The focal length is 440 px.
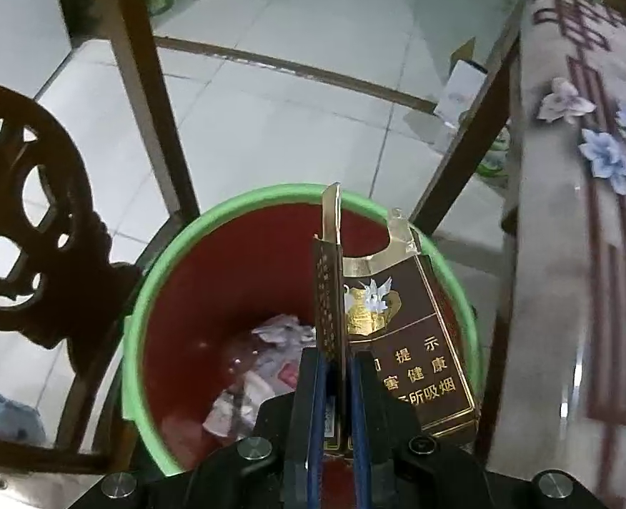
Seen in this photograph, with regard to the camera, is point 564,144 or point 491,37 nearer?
point 564,144

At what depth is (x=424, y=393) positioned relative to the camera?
12.8cm

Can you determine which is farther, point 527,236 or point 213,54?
point 213,54

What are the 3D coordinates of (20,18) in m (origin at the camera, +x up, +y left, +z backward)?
(0.717, 0.921, -0.991)

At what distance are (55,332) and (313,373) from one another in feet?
1.114

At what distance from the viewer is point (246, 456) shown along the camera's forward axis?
0.077 m

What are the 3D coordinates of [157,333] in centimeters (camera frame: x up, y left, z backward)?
(-5.8, 11.4, -30.4)

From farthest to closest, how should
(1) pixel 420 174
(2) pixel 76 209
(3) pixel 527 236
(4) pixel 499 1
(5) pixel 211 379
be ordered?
1. (4) pixel 499 1
2. (1) pixel 420 174
3. (5) pixel 211 379
4. (2) pixel 76 209
5. (3) pixel 527 236

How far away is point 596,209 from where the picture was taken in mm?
263

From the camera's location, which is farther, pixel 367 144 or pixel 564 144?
pixel 367 144

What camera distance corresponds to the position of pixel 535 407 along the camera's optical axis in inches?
8.22

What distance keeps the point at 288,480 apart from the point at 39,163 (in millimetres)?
310

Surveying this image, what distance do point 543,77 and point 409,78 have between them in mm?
1159

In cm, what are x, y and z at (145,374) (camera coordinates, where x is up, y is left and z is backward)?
(-8.1, 11.3, -27.3)

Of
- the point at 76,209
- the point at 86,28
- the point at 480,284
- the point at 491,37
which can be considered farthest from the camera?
the point at 491,37

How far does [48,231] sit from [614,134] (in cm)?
48.6

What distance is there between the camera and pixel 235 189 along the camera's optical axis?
112.1 cm

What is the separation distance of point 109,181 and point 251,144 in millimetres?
411

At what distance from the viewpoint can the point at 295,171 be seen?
1170 millimetres

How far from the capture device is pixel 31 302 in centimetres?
31.1

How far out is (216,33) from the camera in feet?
4.683

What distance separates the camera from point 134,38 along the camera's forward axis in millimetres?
309

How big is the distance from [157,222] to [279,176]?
343 millimetres
